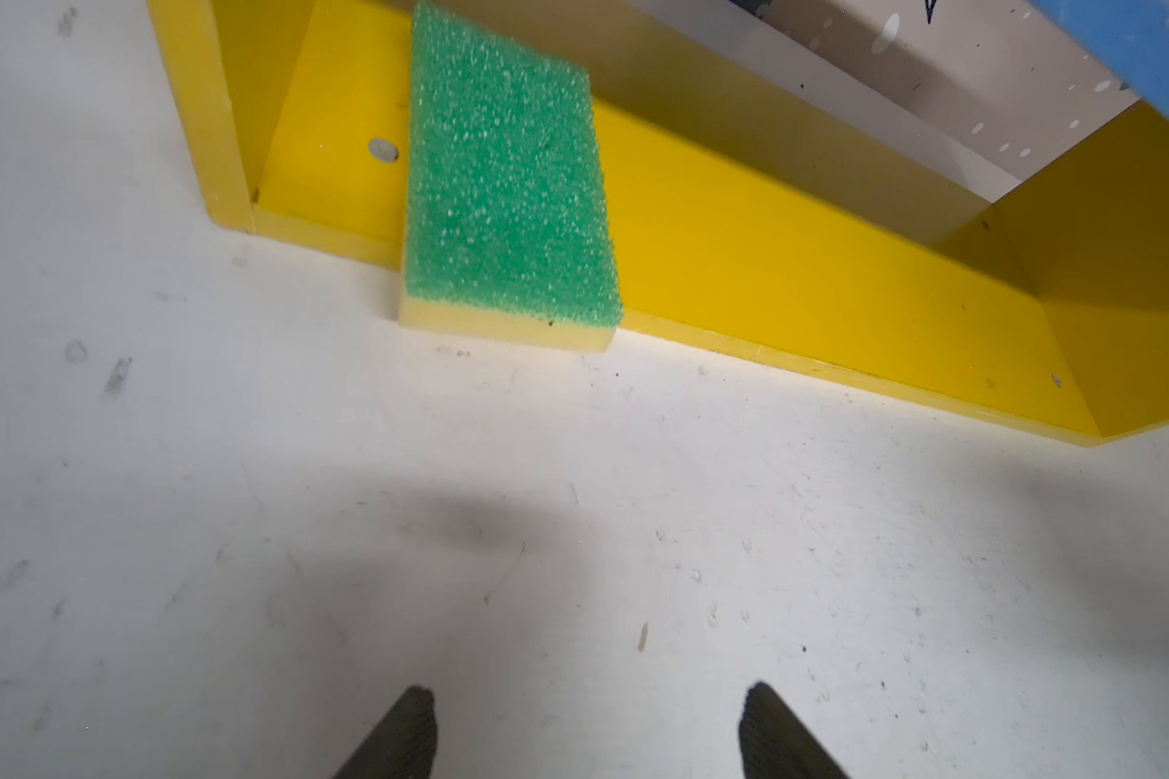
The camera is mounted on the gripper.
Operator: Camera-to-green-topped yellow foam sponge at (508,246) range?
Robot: 6 in
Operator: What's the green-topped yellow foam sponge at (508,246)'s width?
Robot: 3 in
